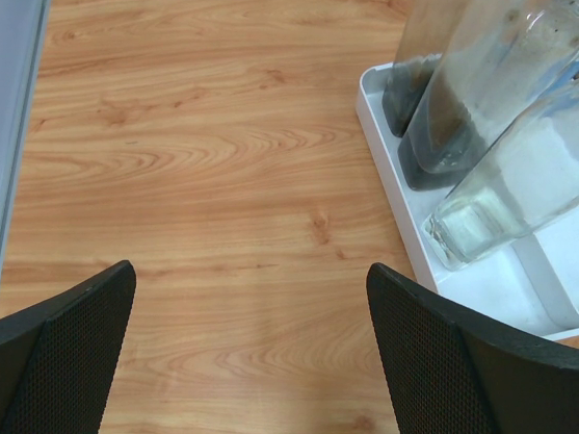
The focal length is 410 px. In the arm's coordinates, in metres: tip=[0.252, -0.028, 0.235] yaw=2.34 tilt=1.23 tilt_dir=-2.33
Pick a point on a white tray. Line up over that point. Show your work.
White tray: pixel (524, 285)
Where the gripper would land: (284, 332)
Gap right in the image ~ 0.207 m
Gap up in the image ~ 0.036 m
Image right, in the arm's axes = (cos(yaw), sin(yaw)) = (cos(2.34), sin(2.34)) = (-0.696, 0.718)
Image up, in the arm's axes = (-sin(yaw), cos(yaw)) = (-0.718, -0.696)
Move = gap right * image right + gap up * image up = 0.207 * (-0.696, 0.718) + 0.036 * (-0.718, -0.696) = (-0.170, 0.124) m
New position = tip + move = (0.252, -0.028) + (-0.170, 0.124) = (0.082, 0.096) m
Distance to move = sqrt((-0.170)**2 + 0.124**2) = 0.210 m
Lined up before moving (within 0.02 m)? 0.210 >= 0.02, so no
